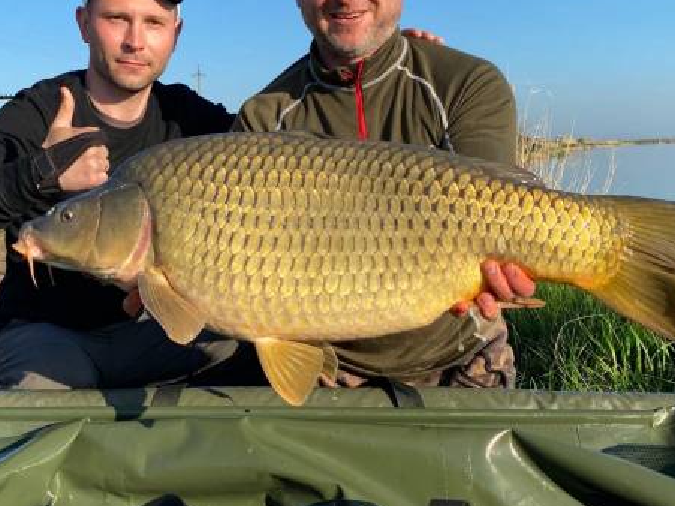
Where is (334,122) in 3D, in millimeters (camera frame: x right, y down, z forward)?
(-9, -337, 2317)

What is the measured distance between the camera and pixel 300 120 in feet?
7.66

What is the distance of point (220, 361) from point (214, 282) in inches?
33.5

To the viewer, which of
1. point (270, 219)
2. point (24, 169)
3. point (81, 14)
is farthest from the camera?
point (81, 14)

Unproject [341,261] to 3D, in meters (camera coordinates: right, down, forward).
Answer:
(0.01, 0.01, 1.64)

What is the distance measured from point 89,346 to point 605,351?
70.4 inches

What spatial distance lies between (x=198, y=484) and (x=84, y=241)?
539 millimetres

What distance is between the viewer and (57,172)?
2002mm

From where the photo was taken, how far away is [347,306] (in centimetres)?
166

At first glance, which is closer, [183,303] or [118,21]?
[183,303]

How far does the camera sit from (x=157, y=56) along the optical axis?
2454mm

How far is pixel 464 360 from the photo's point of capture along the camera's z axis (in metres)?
2.28

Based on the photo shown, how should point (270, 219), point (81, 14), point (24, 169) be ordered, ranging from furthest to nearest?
point (81, 14)
point (24, 169)
point (270, 219)

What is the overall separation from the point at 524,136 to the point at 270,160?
434 centimetres

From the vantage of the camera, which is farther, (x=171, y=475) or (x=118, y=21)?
(x=118, y=21)

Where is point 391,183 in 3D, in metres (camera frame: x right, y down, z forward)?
(0.10, -0.13, 1.65)

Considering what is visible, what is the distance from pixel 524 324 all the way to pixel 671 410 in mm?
1714

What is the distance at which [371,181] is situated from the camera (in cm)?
166

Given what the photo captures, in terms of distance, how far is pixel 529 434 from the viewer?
184 centimetres

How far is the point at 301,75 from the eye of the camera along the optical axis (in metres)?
2.43

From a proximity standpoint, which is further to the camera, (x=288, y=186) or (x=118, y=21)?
(x=118, y=21)

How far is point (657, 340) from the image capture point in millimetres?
3178

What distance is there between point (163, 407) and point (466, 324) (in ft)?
2.48
